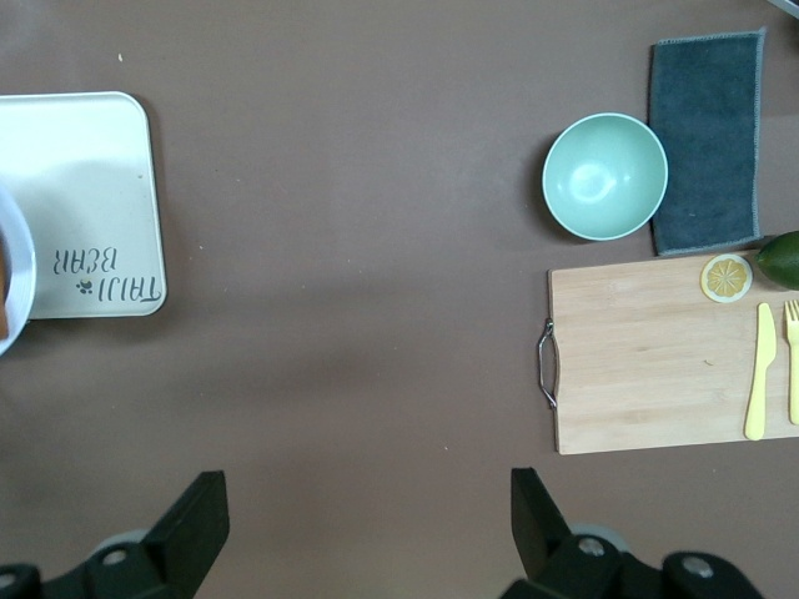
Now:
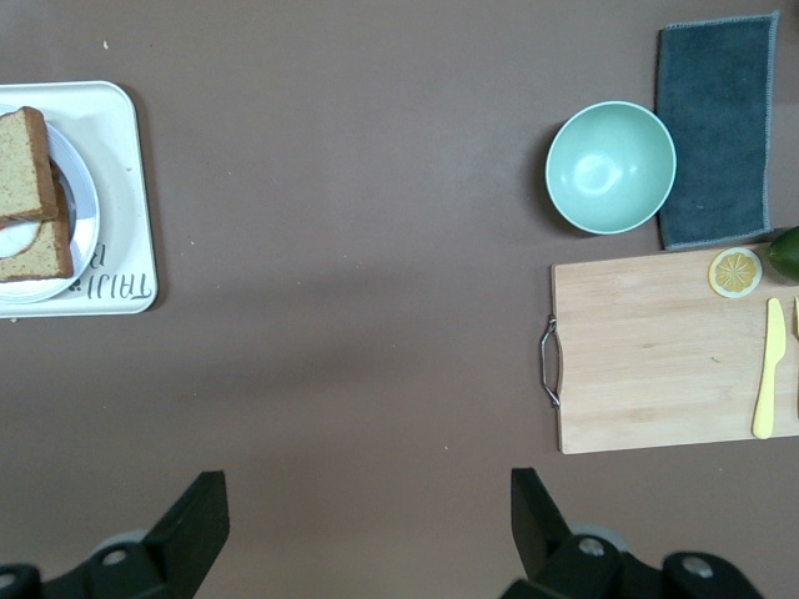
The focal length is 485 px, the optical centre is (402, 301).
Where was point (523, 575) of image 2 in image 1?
on the gripper
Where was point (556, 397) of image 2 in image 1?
[553, 399]
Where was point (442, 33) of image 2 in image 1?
[443, 47]
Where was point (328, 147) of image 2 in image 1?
[333, 156]
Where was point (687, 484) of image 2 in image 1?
[681, 485]
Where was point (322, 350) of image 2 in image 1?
[326, 352]
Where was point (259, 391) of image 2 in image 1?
[263, 392]
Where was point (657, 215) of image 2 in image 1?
[650, 222]
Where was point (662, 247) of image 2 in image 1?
[655, 253]
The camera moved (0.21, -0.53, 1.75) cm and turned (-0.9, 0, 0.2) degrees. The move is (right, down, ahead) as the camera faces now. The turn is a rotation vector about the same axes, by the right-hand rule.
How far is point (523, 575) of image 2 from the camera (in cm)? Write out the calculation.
Same point in image 1: it moves with the camera, so can't triangulate
Estimated depth ≈ 63.2 cm
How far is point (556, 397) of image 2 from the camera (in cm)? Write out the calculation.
Same point in image 1: (553, 399)
Lens distortion: small
Without the rotation = (553, 399) rotated by (0.9, 0, -0.2) degrees = (553, 391)
Parallax in y = 391 - 397 = -6 px, too small to triangulate
Estimated depth ≈ 58.5 cm
